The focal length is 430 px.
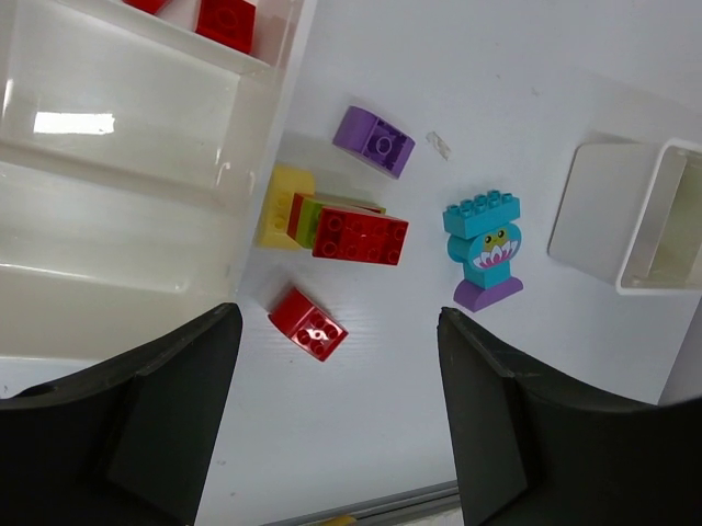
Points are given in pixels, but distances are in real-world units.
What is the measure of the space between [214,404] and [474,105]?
0.344m

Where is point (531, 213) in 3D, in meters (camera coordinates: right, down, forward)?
(0.187, -0.056, 0.446)

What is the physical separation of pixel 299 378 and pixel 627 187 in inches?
13.50

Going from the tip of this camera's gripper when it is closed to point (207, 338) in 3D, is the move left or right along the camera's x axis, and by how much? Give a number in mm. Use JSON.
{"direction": "left", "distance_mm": 33}

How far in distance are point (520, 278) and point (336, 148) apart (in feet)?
0.856

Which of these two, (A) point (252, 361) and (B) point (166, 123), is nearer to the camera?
(B) point (166, 123)

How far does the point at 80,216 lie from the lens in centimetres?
27.2

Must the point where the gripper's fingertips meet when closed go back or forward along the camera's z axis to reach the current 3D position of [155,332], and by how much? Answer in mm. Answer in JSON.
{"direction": "forward", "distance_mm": 118}

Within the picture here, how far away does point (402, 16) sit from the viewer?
0.324 meters

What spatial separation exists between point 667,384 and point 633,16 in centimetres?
60.9

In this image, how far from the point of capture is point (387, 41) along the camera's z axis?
32.6 cm

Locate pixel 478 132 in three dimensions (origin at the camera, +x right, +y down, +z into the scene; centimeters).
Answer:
(11.5, -12.2, 38.7)

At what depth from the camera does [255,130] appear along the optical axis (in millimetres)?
242

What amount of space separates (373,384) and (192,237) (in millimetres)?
226

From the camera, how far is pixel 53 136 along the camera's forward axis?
252mm

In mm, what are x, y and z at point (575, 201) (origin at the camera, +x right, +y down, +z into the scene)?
(231, -68, 441)

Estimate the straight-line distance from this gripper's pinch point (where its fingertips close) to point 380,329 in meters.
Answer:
0.264

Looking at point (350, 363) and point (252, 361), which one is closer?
point (252, 361)

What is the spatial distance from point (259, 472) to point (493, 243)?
0.994 feet

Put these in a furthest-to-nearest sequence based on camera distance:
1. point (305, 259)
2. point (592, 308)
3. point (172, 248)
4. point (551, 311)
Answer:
point (592, 308) → point (551, 311) → point (305, 259) → point (172, 248)

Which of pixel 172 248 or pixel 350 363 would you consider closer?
pixel 172 248

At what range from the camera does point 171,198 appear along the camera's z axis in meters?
0.282

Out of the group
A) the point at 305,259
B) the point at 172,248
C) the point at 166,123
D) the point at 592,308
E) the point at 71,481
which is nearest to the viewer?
the point at 71,481

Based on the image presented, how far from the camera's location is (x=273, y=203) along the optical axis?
30.9cm

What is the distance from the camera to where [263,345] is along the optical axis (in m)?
0.360

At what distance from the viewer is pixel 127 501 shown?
0.262 feet

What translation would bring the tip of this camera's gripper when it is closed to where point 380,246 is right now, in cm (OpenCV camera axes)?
(2.5, -3.1, 13.8)
